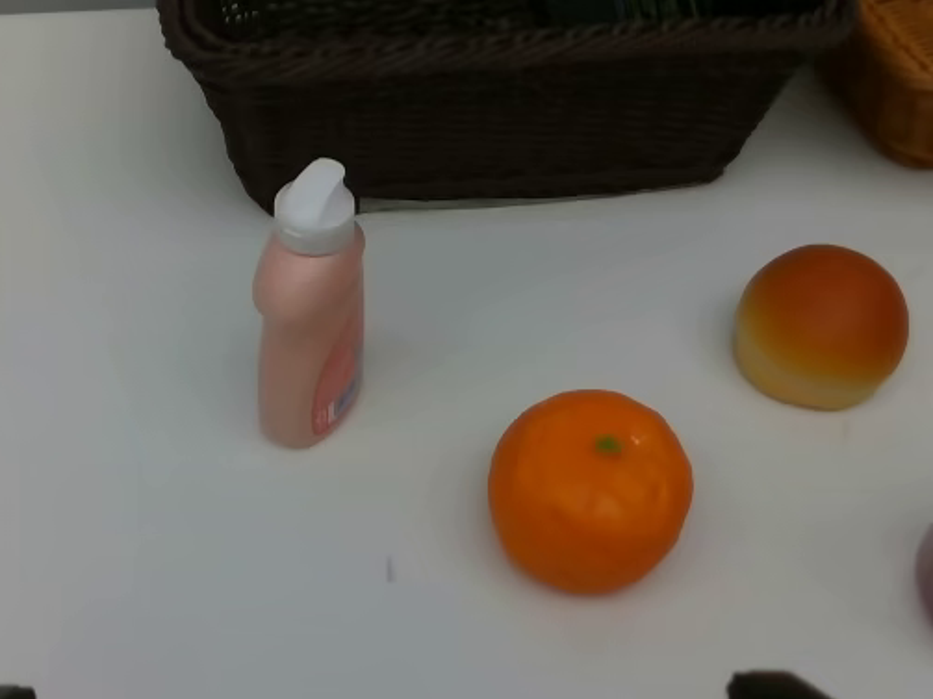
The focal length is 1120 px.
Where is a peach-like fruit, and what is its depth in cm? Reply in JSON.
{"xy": [822, 323], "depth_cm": 44.7}
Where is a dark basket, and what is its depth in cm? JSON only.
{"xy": [488, 119], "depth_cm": 49.1}
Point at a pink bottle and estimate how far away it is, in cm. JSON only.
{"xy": [312, 314], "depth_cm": 39.7}
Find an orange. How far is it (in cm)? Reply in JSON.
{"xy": [590, 492], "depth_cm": 38.3}
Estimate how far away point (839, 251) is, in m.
0.461
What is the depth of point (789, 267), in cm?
46.2
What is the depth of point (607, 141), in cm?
51.0
